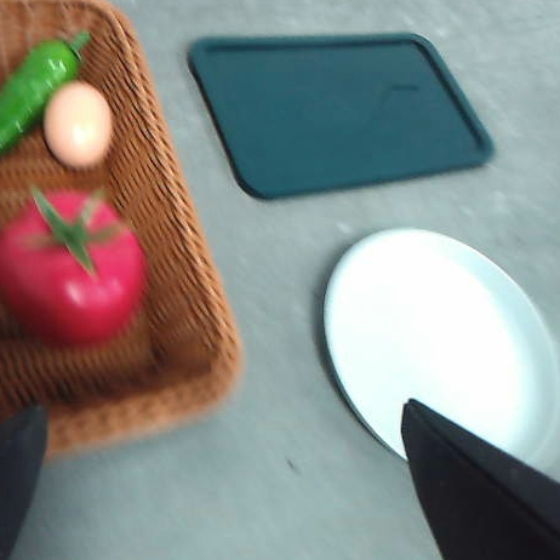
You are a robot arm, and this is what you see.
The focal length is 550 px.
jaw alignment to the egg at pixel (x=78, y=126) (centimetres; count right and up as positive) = [-9.6, 4.2]
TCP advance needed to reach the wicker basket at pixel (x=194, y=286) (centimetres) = 19.1
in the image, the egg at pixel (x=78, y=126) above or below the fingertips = above
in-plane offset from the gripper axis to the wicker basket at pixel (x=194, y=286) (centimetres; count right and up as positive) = [-1.9, -4.0]
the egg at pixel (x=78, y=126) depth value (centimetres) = 35.4
